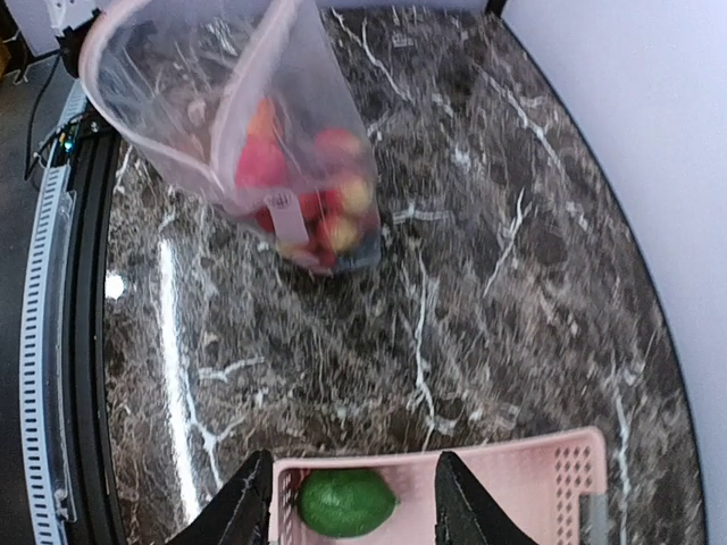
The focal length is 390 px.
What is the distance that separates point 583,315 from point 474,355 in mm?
162

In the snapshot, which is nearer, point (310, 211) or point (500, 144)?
point (310, 211)

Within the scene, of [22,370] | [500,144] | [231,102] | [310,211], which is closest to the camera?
[231,102]

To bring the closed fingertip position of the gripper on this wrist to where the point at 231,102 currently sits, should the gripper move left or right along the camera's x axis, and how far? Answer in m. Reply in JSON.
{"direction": "left", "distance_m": 0.045}

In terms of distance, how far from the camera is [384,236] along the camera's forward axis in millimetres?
435

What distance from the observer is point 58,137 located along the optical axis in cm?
46.0

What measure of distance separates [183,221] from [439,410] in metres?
0.349

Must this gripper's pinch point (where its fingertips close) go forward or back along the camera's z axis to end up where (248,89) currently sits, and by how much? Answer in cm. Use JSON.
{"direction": "forward", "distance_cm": 3.7}

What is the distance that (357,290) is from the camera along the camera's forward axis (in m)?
0.408

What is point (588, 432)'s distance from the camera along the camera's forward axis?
28.5cm

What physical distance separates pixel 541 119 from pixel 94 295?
676 millimetres

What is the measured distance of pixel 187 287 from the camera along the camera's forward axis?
0.393 meters

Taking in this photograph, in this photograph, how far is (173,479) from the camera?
1.039ft

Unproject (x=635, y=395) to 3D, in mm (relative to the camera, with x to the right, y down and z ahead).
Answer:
(355, 154, 383)

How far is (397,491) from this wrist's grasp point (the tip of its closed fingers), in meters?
0.288

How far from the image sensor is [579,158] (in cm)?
51.9

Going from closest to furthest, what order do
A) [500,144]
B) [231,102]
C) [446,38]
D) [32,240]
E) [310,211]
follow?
[231,102], [310,211], [32,240], [500,144], [446,38]

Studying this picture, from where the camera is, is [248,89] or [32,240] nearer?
[248,89]

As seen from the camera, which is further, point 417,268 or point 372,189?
point 417,268

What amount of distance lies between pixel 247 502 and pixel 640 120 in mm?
643

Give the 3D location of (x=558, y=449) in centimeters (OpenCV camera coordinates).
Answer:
(21.1, 18.0, 33.3)

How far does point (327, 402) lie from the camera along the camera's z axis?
0.362 meters

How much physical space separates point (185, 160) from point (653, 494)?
0.583m

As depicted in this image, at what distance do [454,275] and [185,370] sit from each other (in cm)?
30.5

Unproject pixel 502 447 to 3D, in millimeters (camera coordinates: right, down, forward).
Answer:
(121, 141, 278)

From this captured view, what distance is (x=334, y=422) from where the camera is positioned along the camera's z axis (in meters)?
0.355

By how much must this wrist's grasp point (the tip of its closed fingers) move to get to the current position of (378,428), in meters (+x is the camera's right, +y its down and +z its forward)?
(0.025, 0.098, 0.262)
